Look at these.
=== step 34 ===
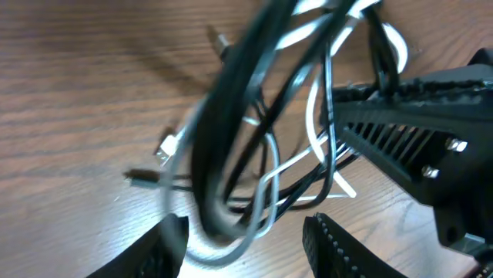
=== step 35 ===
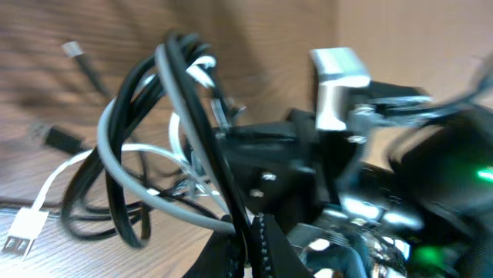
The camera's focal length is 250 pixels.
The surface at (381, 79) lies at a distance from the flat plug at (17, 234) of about 873 millimetres.
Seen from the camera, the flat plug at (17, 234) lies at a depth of 188 millimetres.
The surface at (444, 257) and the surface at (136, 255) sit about 287 millimetres from each other.
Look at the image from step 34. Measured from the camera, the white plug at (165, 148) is 224 millimetres away.
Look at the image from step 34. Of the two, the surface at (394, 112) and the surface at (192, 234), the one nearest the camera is the surface at (394, 112).
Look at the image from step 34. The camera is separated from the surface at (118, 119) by 209 millimetres.
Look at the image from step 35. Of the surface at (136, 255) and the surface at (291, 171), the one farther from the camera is the surface at (136, 255).
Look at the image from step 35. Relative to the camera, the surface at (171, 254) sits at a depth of 313 millimetres.
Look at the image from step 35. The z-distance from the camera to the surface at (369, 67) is 786 millimetres.
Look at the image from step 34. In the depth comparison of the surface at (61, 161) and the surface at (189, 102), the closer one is the surface at (61, 161).
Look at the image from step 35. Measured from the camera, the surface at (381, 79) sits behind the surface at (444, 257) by 591 millimetres.
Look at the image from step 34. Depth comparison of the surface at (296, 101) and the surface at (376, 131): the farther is the surface at (296, 101).
